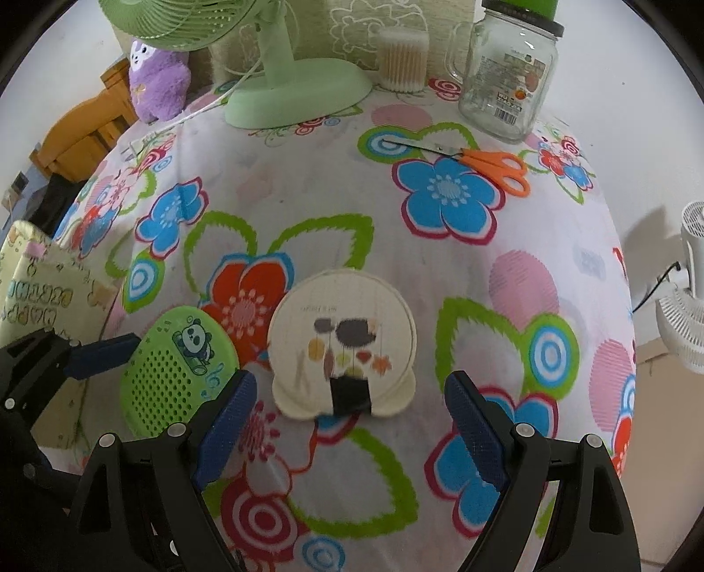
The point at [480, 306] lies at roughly 13.8 centimeters from the camera.
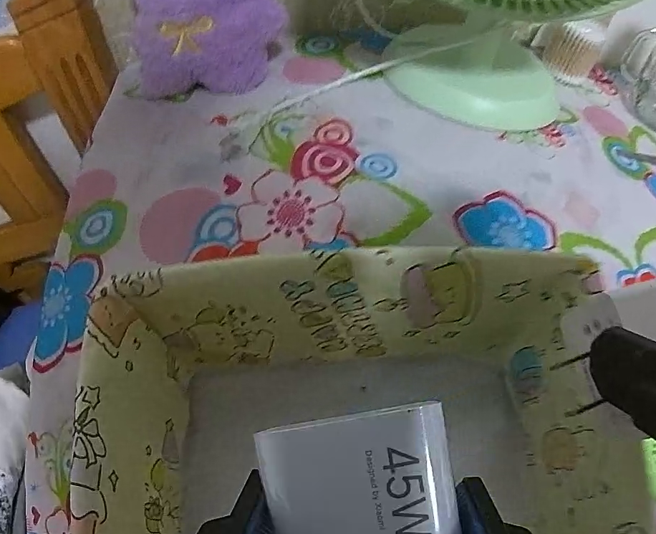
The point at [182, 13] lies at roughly 30.0 centimeters from the camera.
